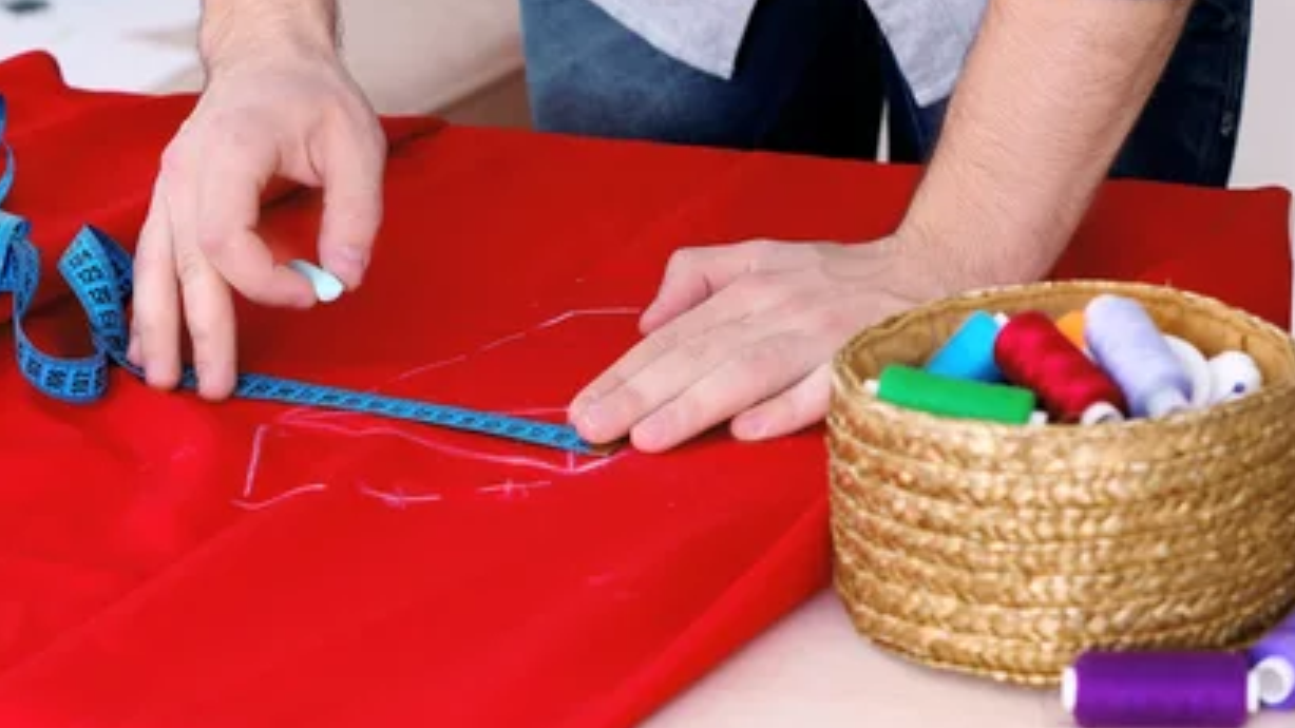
[request] Can you tell how far the blue measuring tape at (87, 270) is from the camera?
A. 0.6 metres
B. 0.3 metres
C. 1.0 metres
D. 1.9 metres
[reply] D. 1.9 metres
[request] How far are the green thread spool at (954, 397) and the blue measuring tape at (87, 270) from each other?
A. 0.3 metres
B. 0.5 metres
[reply] B. 0.5 metres
